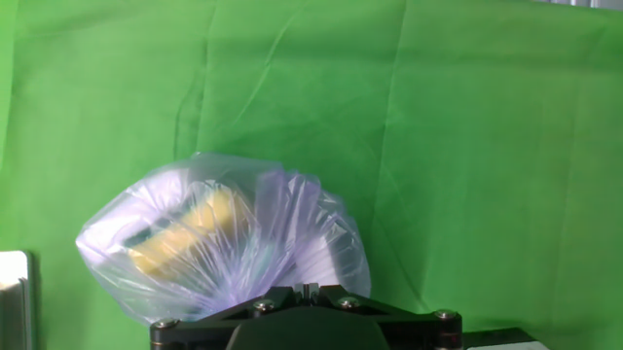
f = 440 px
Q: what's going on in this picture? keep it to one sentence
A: a see-through, purplish plastic bag with something yellow in it sits on a green cloth, with a black gripper at the bottom edge.
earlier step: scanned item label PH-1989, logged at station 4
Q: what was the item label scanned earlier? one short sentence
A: the scanned label was PH-1989.
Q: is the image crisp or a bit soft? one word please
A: soft
Q: Compared with the spot at <552, 58>, is the spot at <163, 176> farther from the camera?
A: No.
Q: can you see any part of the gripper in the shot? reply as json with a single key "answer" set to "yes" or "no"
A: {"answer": "yes"}
